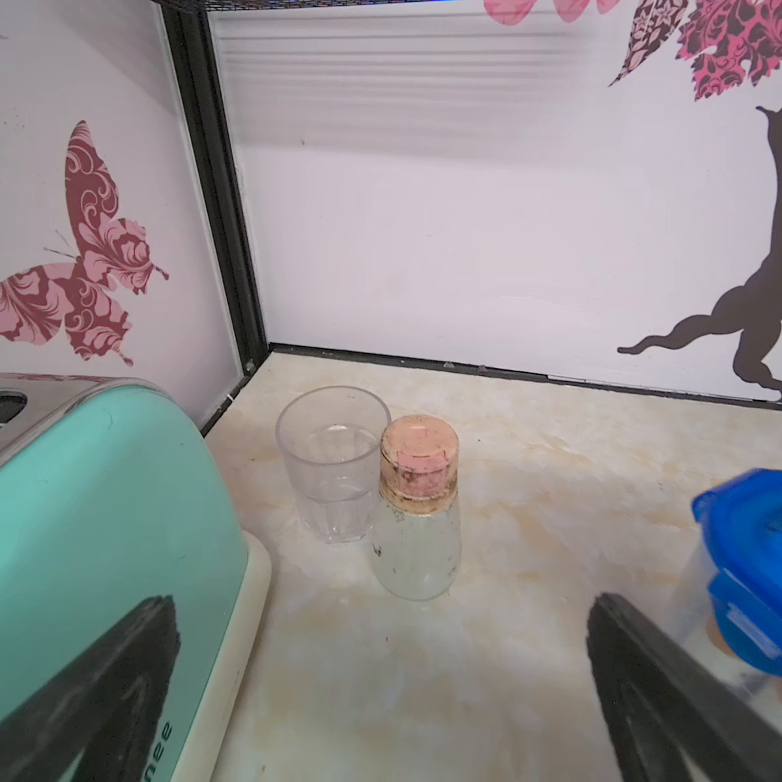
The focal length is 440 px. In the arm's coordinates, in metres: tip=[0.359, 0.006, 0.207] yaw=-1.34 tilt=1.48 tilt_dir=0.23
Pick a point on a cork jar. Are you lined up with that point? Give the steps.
Cork jar: at (415, 516)
Where the gripper would land, going straight down: below the image
Gap right in the image: about 0.021 m
Gap up in the image: about 0.126 m
Image right, in the arm's axes = (cos(yaw), sin(yaw)) = (cos(-1.34), sin(-1.34)) = (0.229, -0.973)
Image up, in the arm's axes = (-sin(yaw), cos(yaw)) = (0.973, 0.229)
Move = gap right * image right + gap up * image up = 0.021 * (0.229, -0.973) + 0.126 * (0.973, 0.229) = (0.127, 0.008) m
New position = tip + move = (0.359, 0.006) + (0.127, 0.008) = (0.486, 0.014) m
Length of the move = sqrt(0.127^2 + 0.008^2) = 0.127 m
Lined up (within 0.02 m)? 0.127 >= 0.02, so no
